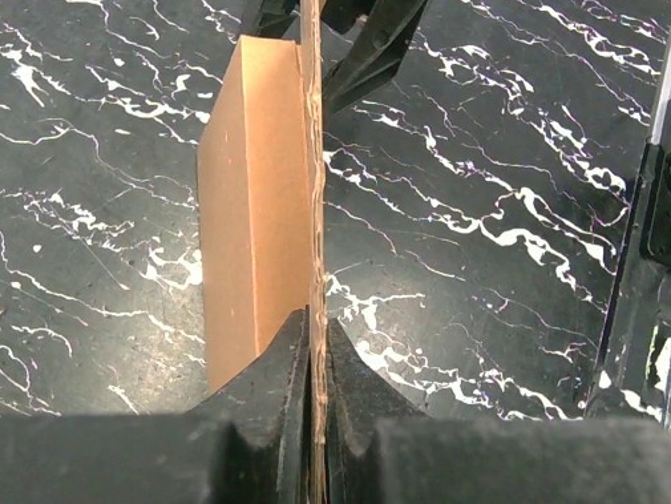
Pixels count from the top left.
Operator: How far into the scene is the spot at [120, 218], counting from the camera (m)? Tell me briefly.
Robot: From the viewpoint of this photo, the spot at [120, 218] is 0.355 m away.
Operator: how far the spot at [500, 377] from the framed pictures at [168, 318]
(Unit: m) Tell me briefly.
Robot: I can't tell, because I don't see any framed pictures.
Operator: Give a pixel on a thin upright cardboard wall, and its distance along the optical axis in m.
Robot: [255, 196], 0.245 m
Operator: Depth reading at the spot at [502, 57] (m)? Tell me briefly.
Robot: From the lens, the spot at [502, 57] is about 0.502 m away.
